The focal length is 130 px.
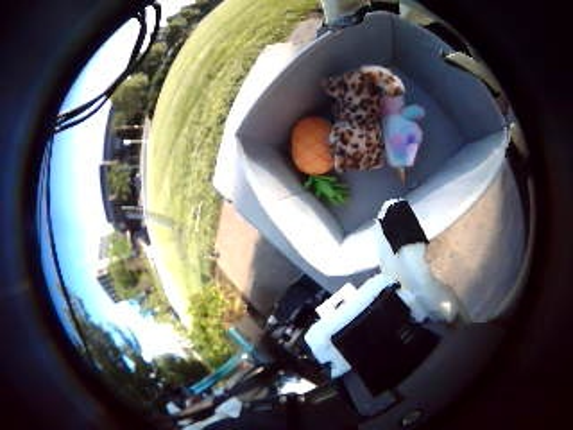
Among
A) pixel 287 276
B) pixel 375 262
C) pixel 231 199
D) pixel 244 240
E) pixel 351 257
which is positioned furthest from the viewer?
pixel 244 240

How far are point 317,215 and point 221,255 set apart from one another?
6.165 ft

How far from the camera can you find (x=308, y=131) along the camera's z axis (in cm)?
18.9

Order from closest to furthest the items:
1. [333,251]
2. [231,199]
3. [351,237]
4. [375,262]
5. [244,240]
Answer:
[375,262] < [333,251] < [351,237] < [231,199] < [244,240]

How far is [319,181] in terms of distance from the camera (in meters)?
0.23

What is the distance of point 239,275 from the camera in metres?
1.58

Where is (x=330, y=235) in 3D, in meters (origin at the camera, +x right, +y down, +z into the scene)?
(0.069, 0.037, 0.204)

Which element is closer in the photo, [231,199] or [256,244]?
[231,199]

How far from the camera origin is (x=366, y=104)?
11.5 centimetres

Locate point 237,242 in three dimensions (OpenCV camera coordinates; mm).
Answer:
(-538, 346, 1441)

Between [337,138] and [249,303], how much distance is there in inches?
81.50

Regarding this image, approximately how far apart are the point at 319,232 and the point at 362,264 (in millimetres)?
82

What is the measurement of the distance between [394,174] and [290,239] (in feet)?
0.71

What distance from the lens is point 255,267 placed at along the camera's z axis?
136.1 cm

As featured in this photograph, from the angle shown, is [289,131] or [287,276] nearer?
[289,131]

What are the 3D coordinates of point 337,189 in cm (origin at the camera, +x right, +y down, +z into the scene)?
(9.4, -4.1, 23.7)

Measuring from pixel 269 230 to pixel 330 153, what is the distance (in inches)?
10.92

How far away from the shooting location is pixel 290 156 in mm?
274

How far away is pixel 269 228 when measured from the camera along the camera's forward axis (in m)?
0.40

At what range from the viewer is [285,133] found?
0.22m

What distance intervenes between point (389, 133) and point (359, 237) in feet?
0.51

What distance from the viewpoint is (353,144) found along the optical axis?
0.14 meters

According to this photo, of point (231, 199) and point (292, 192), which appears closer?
point (292, 192)
